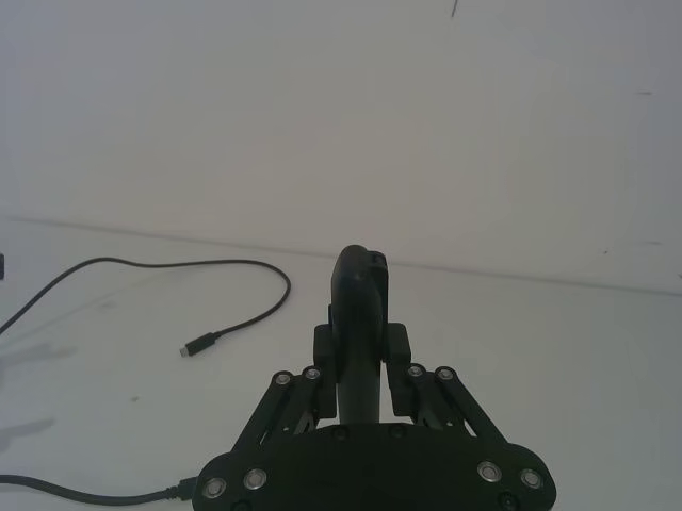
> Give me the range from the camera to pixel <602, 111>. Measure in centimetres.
48 centimetres.
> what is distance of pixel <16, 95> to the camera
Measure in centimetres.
54 centimetres.
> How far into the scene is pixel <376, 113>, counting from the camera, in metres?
0.51 metres.
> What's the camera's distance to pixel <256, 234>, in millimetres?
591 millimetres.
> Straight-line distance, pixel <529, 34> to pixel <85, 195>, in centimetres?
62 centimetres.
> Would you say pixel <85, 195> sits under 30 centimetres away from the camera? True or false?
False.
